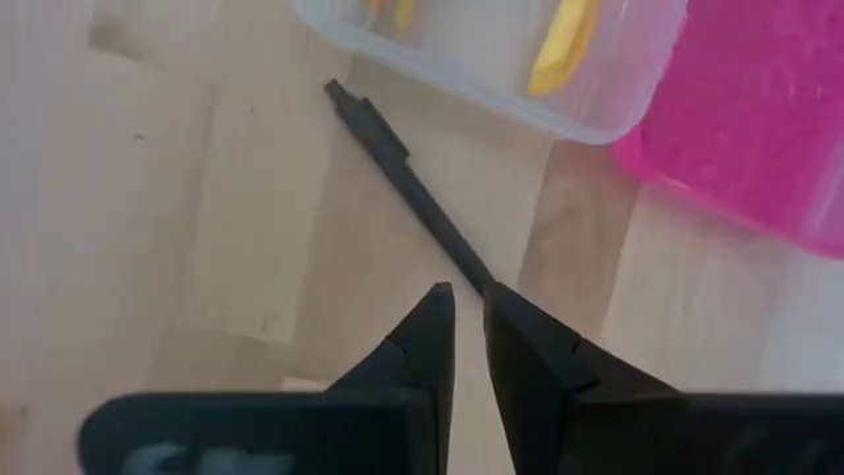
**Question:** What about the pen seen at [402, 178], within 2 inches of the jaw tips?
**Answer:** no

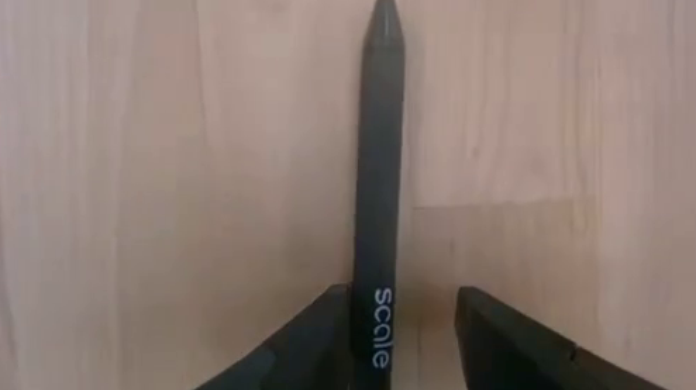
**Question:** What about the black pen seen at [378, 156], within 3 inches of the jaw tips?
**Answer:** yes

